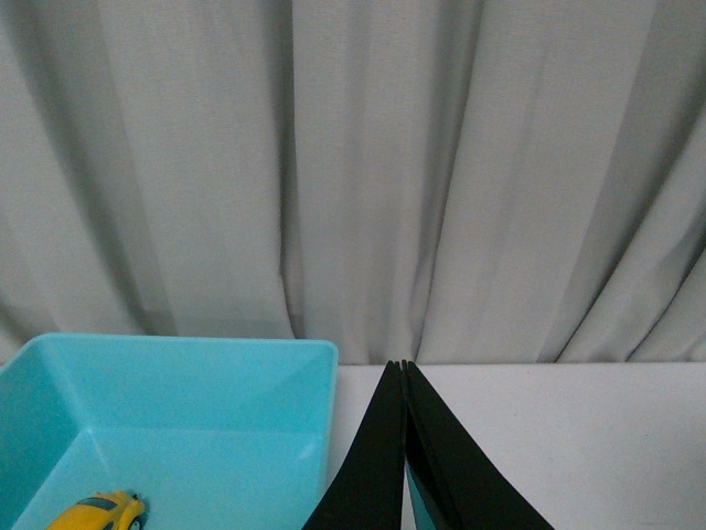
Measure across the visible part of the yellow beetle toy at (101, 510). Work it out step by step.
Physical size ≈ 5.5 cm
Edge pixels: (64, 510), (145, 510)
Size in the image = 145 − 64 = 81 px
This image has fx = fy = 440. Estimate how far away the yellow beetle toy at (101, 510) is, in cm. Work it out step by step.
Distance = focal length × physical size ÷ size in the image = 440 × 5.5 ÷ 81 = 29.9 cm
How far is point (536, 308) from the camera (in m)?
0.422
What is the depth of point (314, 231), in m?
0.361
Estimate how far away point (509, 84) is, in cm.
29.6
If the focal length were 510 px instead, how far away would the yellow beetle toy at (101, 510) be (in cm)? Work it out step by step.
Distance = focal length × physical size ÷ size in the image = 510 × 5.5 ÷ 81 = 34.6 cm
